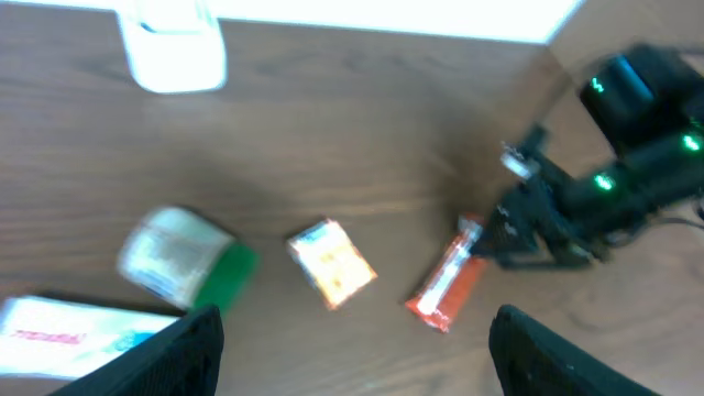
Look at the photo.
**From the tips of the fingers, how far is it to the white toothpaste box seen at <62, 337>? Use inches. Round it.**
10 in

